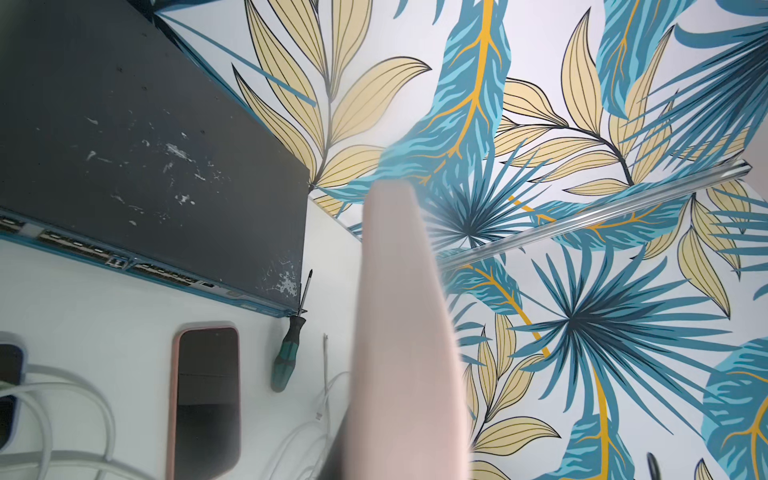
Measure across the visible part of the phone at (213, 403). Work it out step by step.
Actual size ≈ 7.5 cm
Edges: (170, 402), (239, 404)
Apparent size = √((239 - 170)² + (404 - 402)²) = 69 px
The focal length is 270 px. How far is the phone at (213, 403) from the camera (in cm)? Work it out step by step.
Depth = focal length × actual size / apparent size = 270 × 7.5 / 69 = 29.3 cm
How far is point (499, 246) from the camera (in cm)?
90.9
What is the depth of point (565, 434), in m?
0.645
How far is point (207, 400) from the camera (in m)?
0.305
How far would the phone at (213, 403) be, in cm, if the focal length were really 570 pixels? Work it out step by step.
Depth = focal length × actual size / apparent size = 570 × 7.5 / 69 = 62.0 cm
